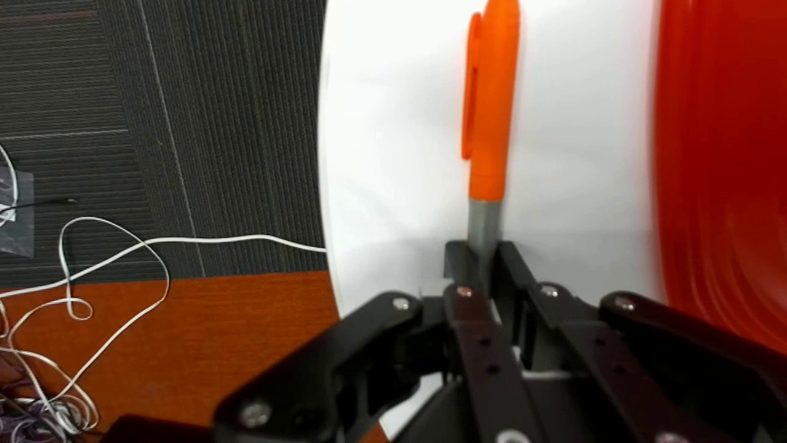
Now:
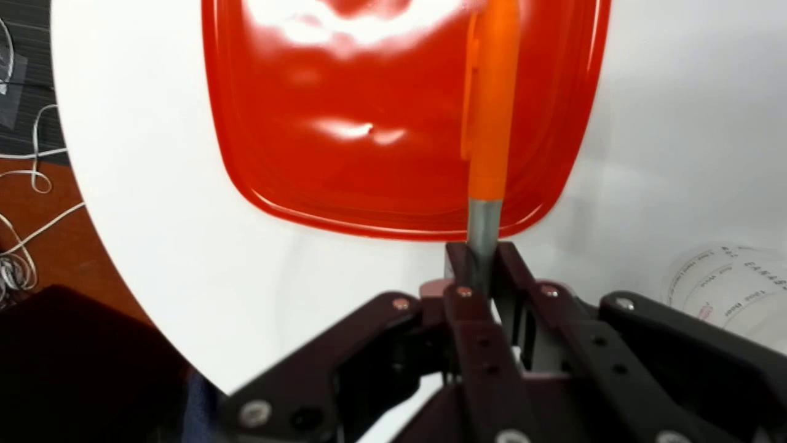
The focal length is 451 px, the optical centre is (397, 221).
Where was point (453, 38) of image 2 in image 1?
out of view
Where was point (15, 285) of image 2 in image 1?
[74, 429]
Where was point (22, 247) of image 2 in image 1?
[74, 385]
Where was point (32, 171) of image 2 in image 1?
[66, 298]
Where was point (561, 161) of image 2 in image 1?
out of view
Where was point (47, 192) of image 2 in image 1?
[88, 317]
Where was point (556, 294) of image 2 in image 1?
on the gripper
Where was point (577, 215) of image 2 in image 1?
out of view
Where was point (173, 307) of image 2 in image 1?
out of view
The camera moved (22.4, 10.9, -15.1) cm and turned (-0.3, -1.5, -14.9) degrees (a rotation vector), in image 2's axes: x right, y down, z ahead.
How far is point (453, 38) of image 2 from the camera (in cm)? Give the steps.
In image 1: out of view, so can't triangulate
Depth ≈ 27.1 cm
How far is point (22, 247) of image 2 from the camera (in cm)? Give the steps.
In image 1: (74, 385)
Lens distortion: small
Corrected for the turn = (74, 385) rotated by (0.3, 1.5, 14.9) degrees = (62, 294)
Shift in y = 294 - 247 = 47 px
Pixels from centre = 294 - 221 = 73 px
Depth = (focal length × move down - pixels from centre × move ahead) / shift = (451 × 10.9 - 73 × (-15.1)) / 47 = (4915.9 - (-1102.3)) / 47 = 6018.2 / 47 = 128.0 cm
